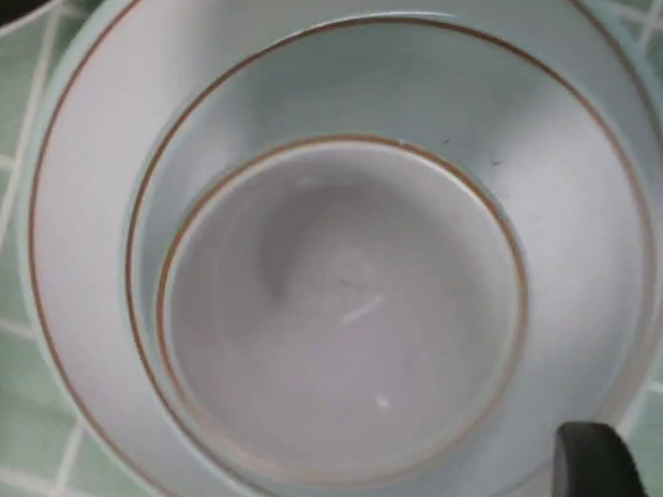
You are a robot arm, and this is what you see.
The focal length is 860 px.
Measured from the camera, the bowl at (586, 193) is 225 mm away.
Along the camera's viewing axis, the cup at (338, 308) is 245 mm out.
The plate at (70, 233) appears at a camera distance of 238 mm.
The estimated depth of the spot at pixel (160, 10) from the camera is 223 mm.
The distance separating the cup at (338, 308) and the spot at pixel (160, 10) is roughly 91 mm.
